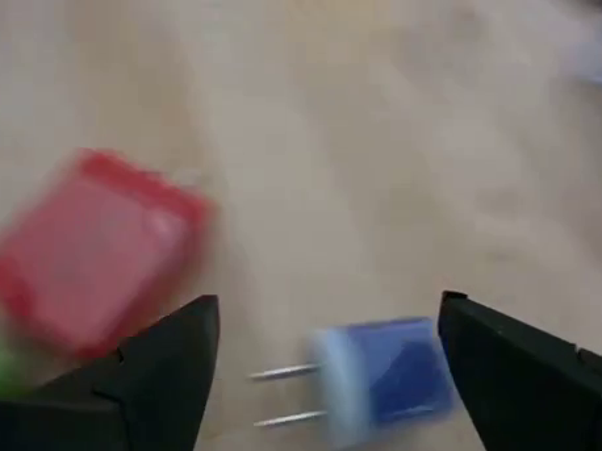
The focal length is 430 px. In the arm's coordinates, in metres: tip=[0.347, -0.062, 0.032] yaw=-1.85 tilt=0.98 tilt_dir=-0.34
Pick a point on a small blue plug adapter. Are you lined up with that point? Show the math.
Small blue plug adapter: pixel (380, 379)
Spot straight below the gripper: (320, 331)
Gap right in the picture ≈ 0.015 m
Gap up in the picture ≈ -0.015 m
Picture right, in the arm's axes = (cos(yaw), sin(yaw)) = (cos(-1.85), sin(-1.85)) = (-0.276, -0.961)
Picture up, in the arm's axes = (-sin(yaw), cos(yaw)) = (0.961, -0.276)
Move = gap right · picture right + gap up · picture up = 0.015 · (-0.276, -0.961) + (-0.015) · (0.961, -0.276) = (-0.019, -0.010) m
New position = tip + move = (0.347, -0.062) + (-0.019, -0.010) = (0.328, -0.072) m
Length of the move = √((-0.019)² + (-0.010)²) = 0.021 m
Lined up (within 0.02 m)? 0.021 ≥ 0.02, so no
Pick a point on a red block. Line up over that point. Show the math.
Red block: pixel (88, 250)
Spot straight below the gripper: (320, 331)
Gap right in the picture ≈ -0.065 m
Gap up in the picture ≈ 0.017 m
Picture right, in the arm's axes = (cos(yaw), sin(yaw)) = (cos(-1.85), sin(-1.85)) = (-0.276, -0.961)
Picture up, in the arm's axes = (-sin(yaw), cos(yaw)) = (0.961, -0.276)
Move = gap right · picture right + gap up · picture up = -0.065 · (-0.276, -0.961) + 0.017 · (0.961, -0.276) = (0.034, 0.058) m
New position = tip + move = (0.347, -0.062) + (0.034, 0.058) = (0.381, -0.004) m
Length of the move = √(0.034² + 0.058²) = 0.067 m
Lined up before moving (within 0.02 m)? 0.067 ≥ 0.02, so no
